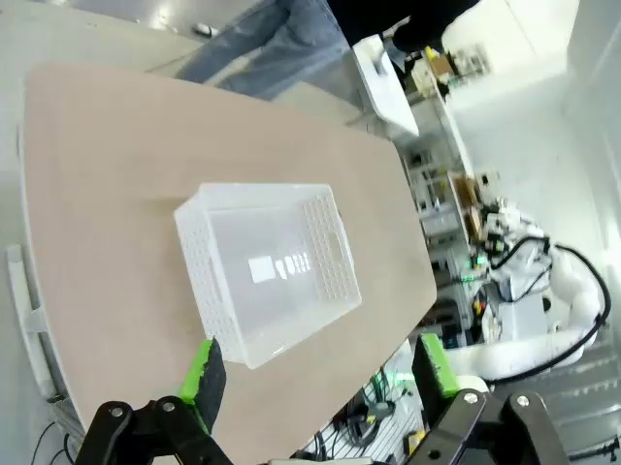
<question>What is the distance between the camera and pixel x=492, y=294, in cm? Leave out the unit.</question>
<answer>249.3</answer>
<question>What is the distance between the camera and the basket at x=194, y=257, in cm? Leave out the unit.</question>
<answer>40.1</answer>
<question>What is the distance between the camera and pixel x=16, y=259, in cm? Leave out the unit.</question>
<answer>84.1</answer>
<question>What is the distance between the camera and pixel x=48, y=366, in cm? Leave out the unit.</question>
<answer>85.8</answer>
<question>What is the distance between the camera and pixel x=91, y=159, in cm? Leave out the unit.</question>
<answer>33.8</answer>
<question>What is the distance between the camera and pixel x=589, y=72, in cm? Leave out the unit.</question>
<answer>266.4</answer>
